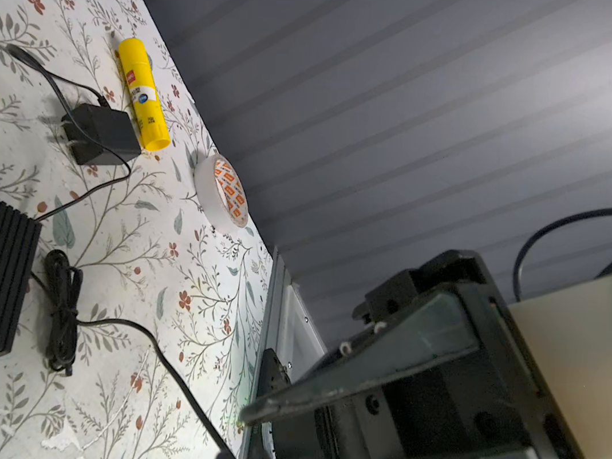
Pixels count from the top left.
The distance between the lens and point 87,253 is 0.241 m.
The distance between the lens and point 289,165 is 0.597 m.
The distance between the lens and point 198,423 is 0.302 m.
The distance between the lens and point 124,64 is 0.350 m.
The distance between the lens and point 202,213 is 0.431 m.
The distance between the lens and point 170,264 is 0.336 m.
